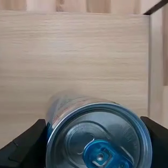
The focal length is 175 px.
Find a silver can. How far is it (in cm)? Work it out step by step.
Position in the image: (98, 140)
Edges: (48, 142), (150, 142)
Span in pixels = 150 - 48 = 102 px
Actual span ~ 4.7 cm
Distance = focal length * actual span / span in pixels = 175 * 4.7 / 102 = 8.1 cm
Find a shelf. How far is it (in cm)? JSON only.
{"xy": [31, 70], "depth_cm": 22.4}
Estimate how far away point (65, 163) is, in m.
0.083
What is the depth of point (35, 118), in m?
0.230
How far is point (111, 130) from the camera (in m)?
0.083
